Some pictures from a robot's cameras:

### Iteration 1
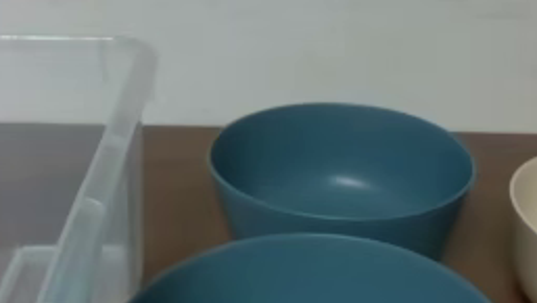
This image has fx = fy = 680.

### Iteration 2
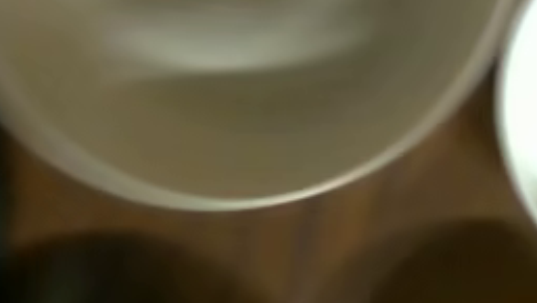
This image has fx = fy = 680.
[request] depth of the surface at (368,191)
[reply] 25.0 centimetres
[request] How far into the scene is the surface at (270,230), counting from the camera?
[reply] 25.7 centimetres
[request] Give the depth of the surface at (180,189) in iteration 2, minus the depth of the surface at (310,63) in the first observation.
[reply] -37.7 centimetres
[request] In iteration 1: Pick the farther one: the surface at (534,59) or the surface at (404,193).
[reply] The surface at (534,59)
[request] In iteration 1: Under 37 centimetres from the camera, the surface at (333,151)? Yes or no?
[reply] No
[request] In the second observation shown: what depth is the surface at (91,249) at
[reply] 27.1 centimetres
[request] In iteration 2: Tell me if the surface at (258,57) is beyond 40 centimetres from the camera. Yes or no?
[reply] No
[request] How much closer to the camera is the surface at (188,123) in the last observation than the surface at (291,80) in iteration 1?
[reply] 33.1 centimetres
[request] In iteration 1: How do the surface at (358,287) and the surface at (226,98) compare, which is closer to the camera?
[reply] The surface at (358,287)
